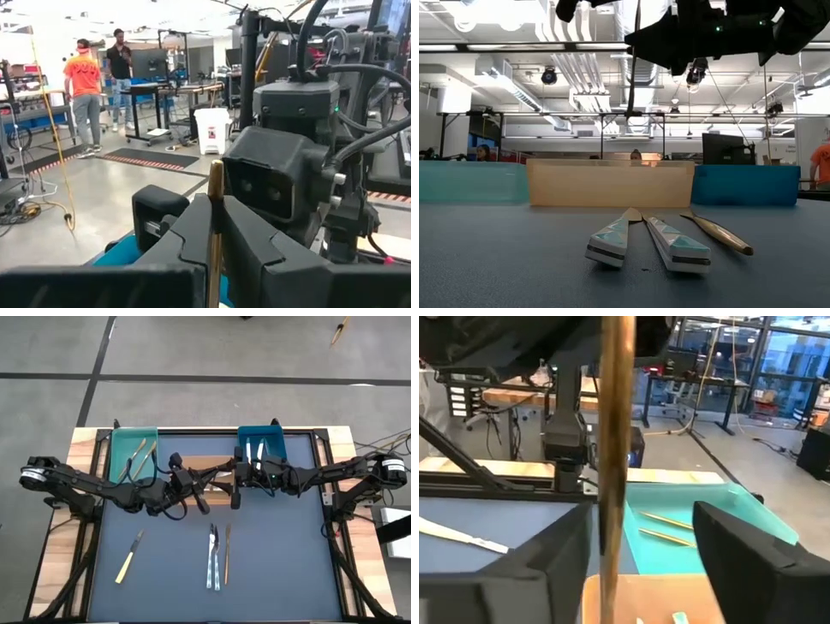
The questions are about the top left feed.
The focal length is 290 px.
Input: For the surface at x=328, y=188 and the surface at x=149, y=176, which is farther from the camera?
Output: surface at x=149, y=176
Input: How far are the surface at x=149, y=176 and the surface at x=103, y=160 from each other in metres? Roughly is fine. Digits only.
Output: 1.0
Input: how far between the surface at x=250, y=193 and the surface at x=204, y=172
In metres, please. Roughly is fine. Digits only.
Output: 3.2
